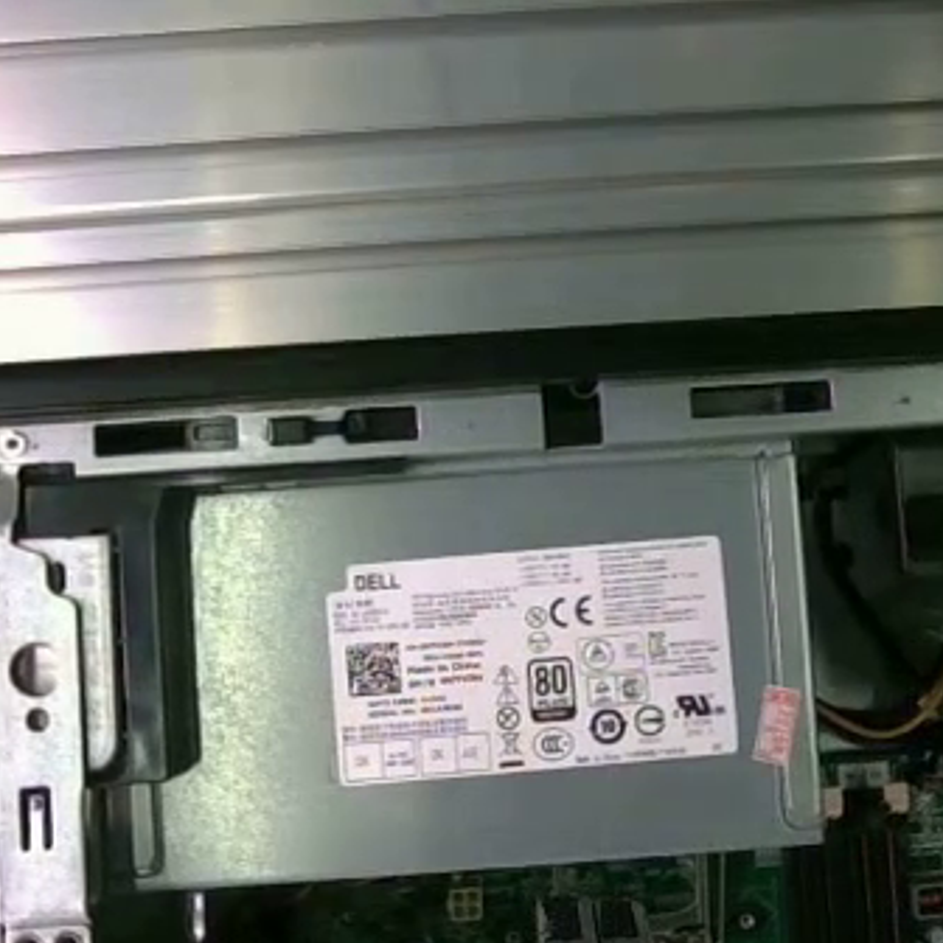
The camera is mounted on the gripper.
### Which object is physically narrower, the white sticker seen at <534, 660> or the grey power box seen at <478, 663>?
The white sticker

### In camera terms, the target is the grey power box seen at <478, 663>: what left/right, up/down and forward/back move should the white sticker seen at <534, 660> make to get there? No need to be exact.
1 cm left; 0 cm down; 0 cm back

